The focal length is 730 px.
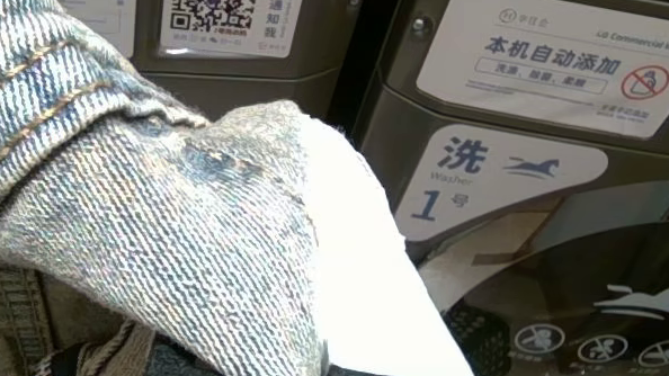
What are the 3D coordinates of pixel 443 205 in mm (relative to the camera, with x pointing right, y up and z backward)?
(94, -15, -681)

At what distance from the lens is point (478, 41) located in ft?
1.826

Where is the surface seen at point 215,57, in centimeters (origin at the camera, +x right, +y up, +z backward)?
(-9.2, 10.1, -56.6)

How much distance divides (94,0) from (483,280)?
1.545ft

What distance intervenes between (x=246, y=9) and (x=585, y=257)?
43.1 centimetres

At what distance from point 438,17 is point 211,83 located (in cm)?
18.0

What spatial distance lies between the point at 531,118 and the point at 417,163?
0.318ft

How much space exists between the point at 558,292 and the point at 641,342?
16.2 centimetres

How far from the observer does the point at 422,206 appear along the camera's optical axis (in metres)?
0.681

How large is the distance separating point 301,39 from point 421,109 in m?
0.115

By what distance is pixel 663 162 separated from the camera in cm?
65.1

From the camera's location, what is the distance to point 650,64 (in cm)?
57.5

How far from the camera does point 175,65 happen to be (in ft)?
1.849

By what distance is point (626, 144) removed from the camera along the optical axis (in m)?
0.633

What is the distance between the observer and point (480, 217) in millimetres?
695

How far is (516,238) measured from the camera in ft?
2.365

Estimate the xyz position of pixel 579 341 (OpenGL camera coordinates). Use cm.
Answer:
(26.8, -17.1, -88.0)

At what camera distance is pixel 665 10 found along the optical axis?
54.2 cm
